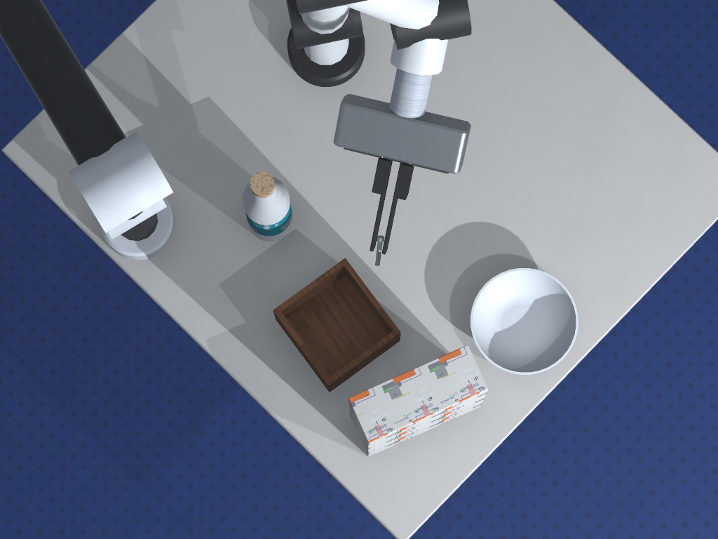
From the lens, the box at [417, 400] is about 2.65 meters away.
Of the bottle at [267, 207] and point [41, 394], the camera is farther from point [41, 394].
From the lens, the bin at [337, 325] is about 2.86 meters away.
The actual distance between the bowl at [524, 321] and the bin at [337, 325] is close to 0.25 meters.
Point [448, 323] is at a depth of 2.86 meters.
The z-distance from the camera to point [322, 331] is 2.86 meters.
